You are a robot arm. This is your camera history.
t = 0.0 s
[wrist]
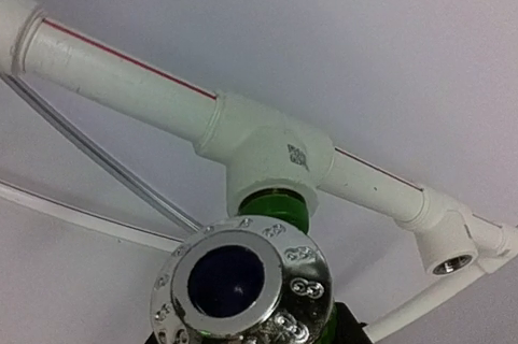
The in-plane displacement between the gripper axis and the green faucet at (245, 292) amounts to 0.2 inches to the left and 1.2 inches up.
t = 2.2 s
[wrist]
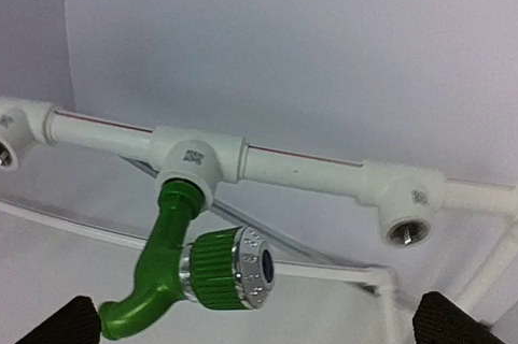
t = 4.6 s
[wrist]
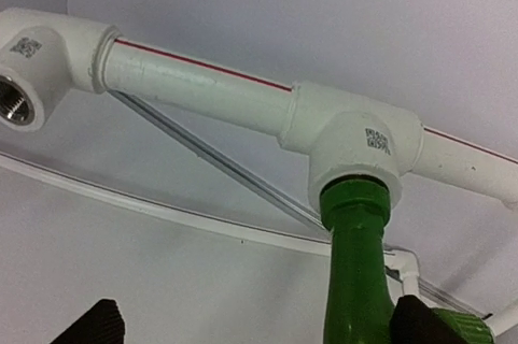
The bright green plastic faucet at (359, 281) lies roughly 1.3 inches from the fingertips.
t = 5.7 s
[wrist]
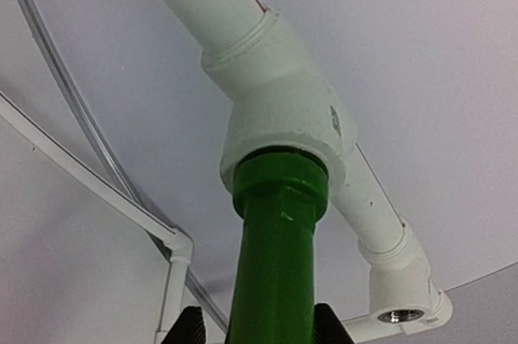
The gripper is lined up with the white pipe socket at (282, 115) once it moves 0.2 inches to the right and 1.7 inches up.
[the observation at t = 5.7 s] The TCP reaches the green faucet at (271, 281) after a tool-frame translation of 0.0 inches to the right, 0.9 inches up and 0.2 inches back.
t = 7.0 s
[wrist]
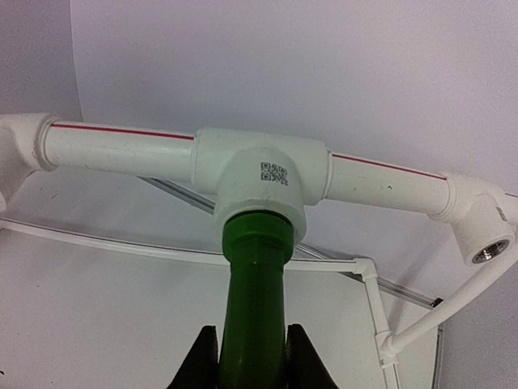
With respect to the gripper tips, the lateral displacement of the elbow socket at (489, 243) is 5.4 inches to the right.
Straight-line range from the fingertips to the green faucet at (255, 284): 0.9 inches.
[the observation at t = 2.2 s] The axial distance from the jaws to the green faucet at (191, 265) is 2.2 inches.
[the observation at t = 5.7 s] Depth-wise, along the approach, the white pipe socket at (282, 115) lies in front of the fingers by 1.4 inches.
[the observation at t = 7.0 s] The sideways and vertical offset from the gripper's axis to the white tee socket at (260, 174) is 0.0 inches to the right and 1.8 inches up.
